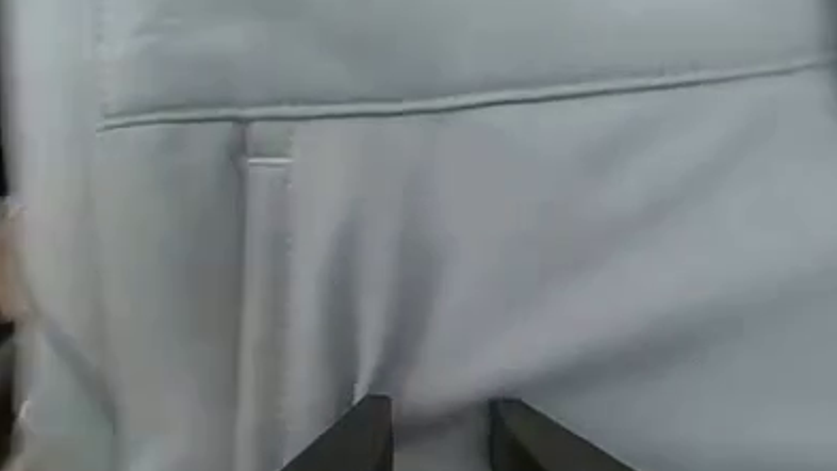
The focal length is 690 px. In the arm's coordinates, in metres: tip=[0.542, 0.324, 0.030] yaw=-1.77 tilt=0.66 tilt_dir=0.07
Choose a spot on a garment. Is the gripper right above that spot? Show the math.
Garment: at (608, 171)
Where the gripper would land: (439, 428)
Gap right in the image ≈ 0.029 m
Gap up in the image ≈ 0.039 m
Image right, in the arm's axes = (cos(yaw), sin(yaw)) = (cos(-1.77), sin(-1.77)) = (-0.198, -0.980)
Image up, in the arm's axes = (-sin(yaw), cos(yaw)) = (0.980, -0.198)
Move = gap right · image right + gap up · image up = 0.029 · (-0.198, -0.980) + 0.039 · (0.980, -0.198) = (0.032, -0.036) m
Goal = tip + move = (0.542, 0.324) + (0.032, -0.036) = (0.574, 0.288) m
Length of the move = √(0.032² + (-0.036)²) = 0.048 m
Lined up (within 0.02 m)? 0.048 ≥ 0.02, so no
